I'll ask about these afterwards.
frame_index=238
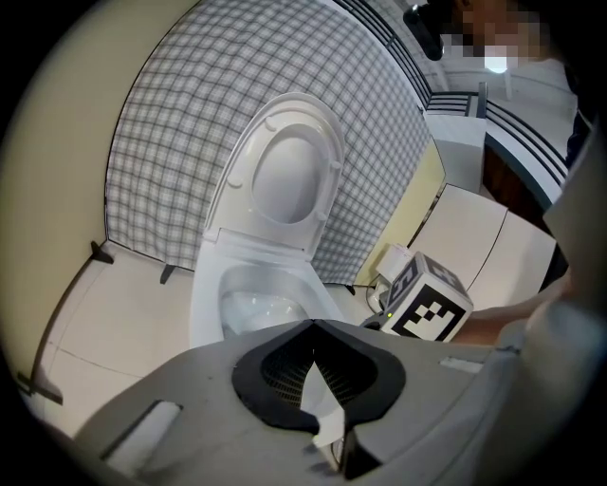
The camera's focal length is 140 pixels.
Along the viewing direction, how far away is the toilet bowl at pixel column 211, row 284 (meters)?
approximately 0.251 m
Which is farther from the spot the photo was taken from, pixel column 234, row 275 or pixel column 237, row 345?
pixel column 234, row 275
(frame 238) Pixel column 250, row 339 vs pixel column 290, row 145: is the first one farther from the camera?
no
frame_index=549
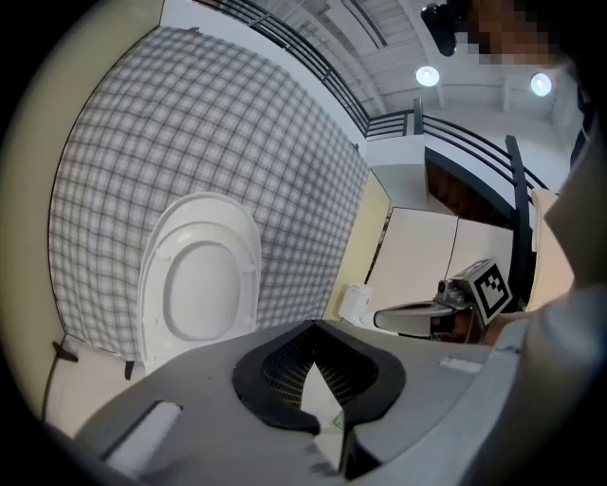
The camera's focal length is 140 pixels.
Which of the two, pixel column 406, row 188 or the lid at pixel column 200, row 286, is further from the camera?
pixel column 406, row 188
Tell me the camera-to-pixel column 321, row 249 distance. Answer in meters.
approximately 1.033 m
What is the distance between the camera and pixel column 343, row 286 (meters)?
approximately 1.364 m
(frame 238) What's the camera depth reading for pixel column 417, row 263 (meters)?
approximately 0.123 m
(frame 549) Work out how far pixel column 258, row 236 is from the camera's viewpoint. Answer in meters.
approximately 0.476 m
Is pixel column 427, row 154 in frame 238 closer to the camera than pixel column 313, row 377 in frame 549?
no
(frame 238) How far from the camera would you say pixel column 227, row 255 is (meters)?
approximately 0.350 m
